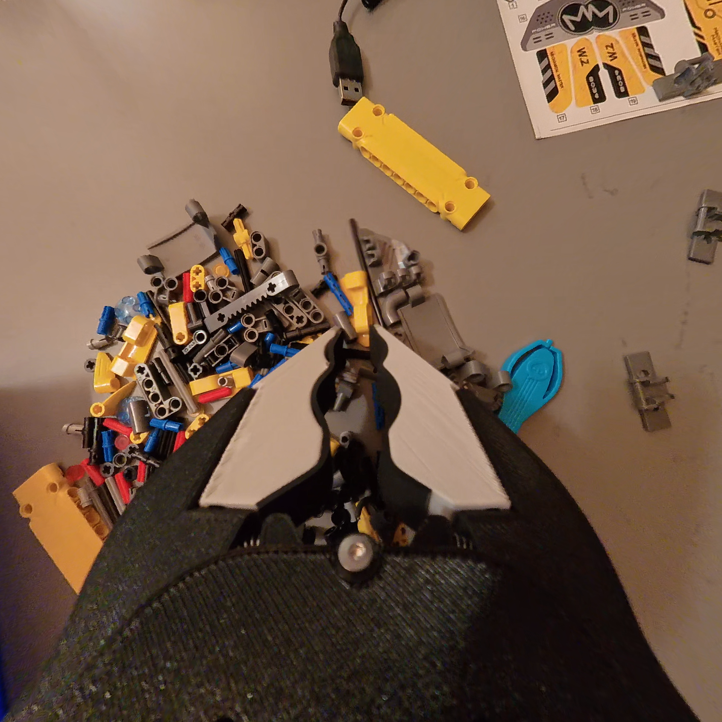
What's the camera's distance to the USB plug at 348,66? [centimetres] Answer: The USB plug at 348,66 sits about 16.3 cm away.
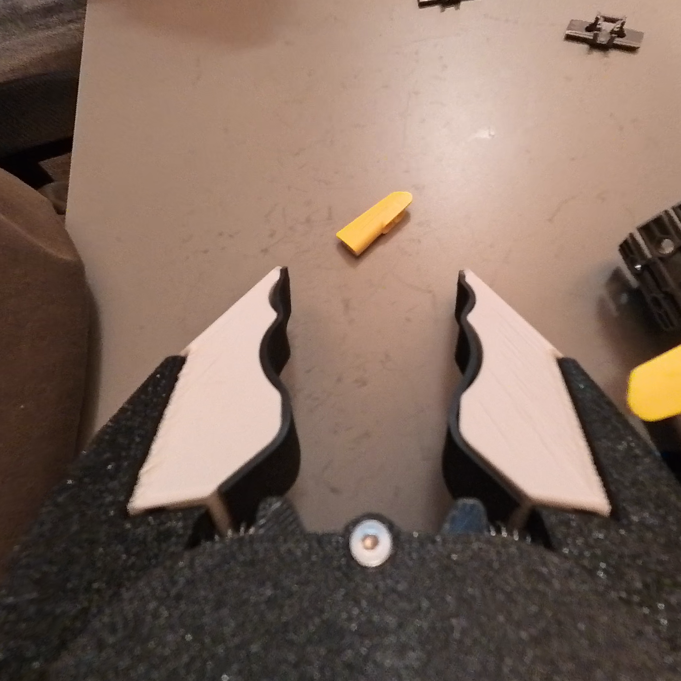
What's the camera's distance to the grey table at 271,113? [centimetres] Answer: The grey table at 271,113 sits about 20.3 cm away.
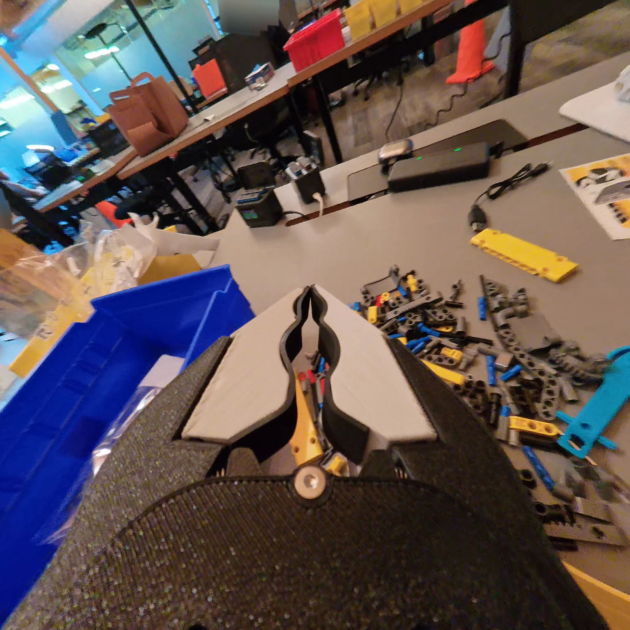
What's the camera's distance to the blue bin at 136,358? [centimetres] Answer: The blue bin at 136,358 sits about 35.6 cm away.
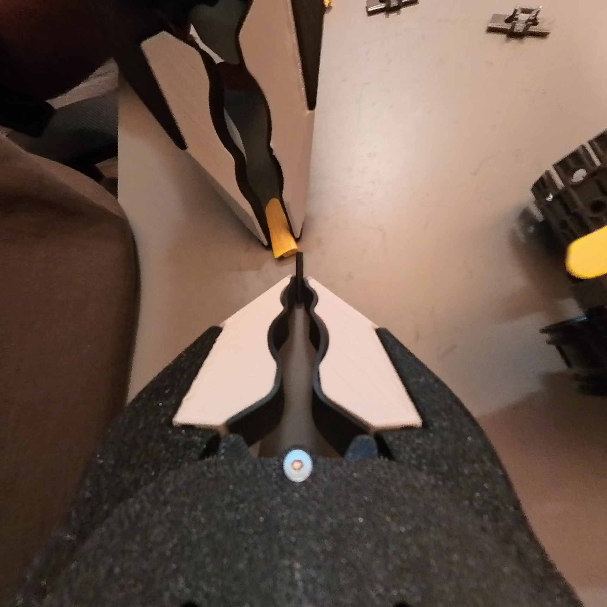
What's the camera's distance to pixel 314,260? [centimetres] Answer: Pixel 314,260 sits about 15.9 cm away.
